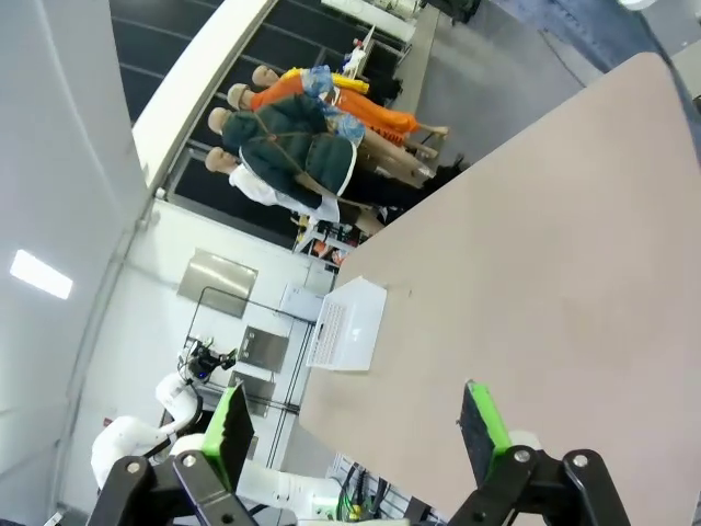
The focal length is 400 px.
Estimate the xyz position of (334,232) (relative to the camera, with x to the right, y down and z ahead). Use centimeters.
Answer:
(-15.5, -37.6, 330.4)

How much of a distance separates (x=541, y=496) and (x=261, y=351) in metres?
4.339

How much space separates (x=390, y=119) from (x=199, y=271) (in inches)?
102.65

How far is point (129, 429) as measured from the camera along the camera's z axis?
1004 millimetres

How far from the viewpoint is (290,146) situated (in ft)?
6.909

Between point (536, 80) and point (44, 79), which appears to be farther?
point (536, 80)

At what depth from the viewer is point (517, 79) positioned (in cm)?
226.4

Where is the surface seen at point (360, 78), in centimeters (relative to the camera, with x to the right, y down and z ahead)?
(10.0, -260.8, 476.2)

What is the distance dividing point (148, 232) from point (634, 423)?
4.574 metres

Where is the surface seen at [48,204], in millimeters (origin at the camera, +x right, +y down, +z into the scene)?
(-1926, -466, 1968)

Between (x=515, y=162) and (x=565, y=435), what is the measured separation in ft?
1.414

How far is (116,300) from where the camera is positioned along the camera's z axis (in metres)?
3.768

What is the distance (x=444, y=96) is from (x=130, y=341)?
157.81 inches

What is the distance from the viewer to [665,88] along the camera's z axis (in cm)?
32.2

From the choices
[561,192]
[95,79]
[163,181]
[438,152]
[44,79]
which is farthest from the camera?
[163,181]

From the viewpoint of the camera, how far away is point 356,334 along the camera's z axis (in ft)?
2.981

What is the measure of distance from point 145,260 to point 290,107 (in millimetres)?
2766

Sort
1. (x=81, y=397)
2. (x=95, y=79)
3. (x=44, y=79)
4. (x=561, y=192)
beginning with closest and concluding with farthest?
1. (x=561, y=192)
2. (x=44, y=79)
3. (x=95, y=79)
4. (x=81, y=397)

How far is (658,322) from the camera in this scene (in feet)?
0.941

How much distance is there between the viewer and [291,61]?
484.5 cm

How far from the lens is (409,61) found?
201.80 inches

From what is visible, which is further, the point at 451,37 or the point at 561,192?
the point at 451,37

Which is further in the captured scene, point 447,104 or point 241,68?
point 241,68
